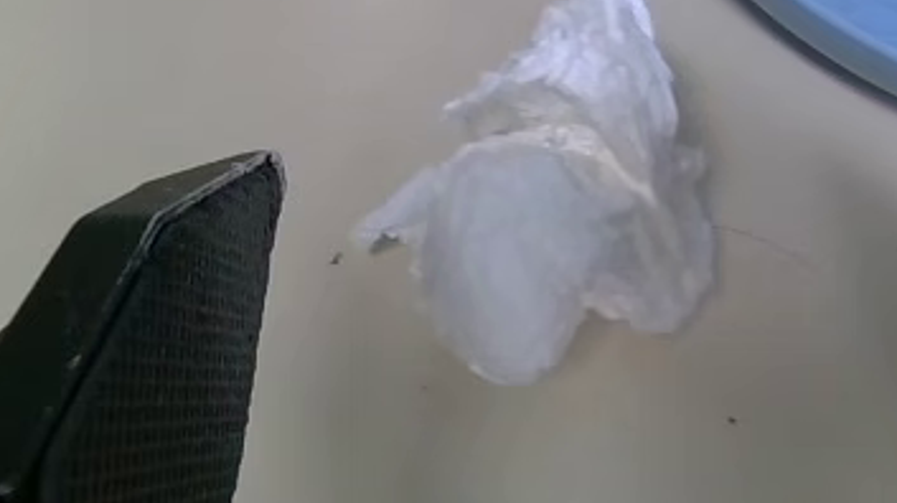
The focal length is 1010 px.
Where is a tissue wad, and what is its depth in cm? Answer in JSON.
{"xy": [562, 217], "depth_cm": 14.6}
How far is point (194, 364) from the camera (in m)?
0.077
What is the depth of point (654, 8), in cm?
20.3
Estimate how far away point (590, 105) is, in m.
0.145
